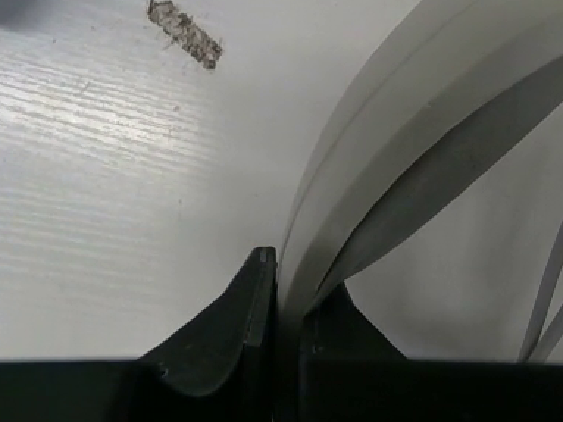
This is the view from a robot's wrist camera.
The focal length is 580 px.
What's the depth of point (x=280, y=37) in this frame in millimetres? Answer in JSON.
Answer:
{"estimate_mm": 207}
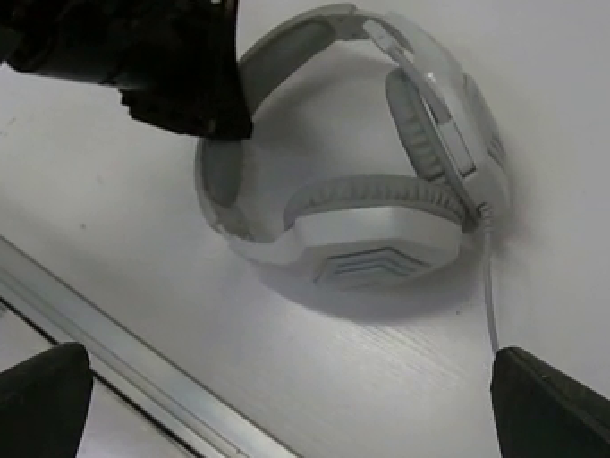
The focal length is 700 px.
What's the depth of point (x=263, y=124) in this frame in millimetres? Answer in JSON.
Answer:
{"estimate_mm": 557}
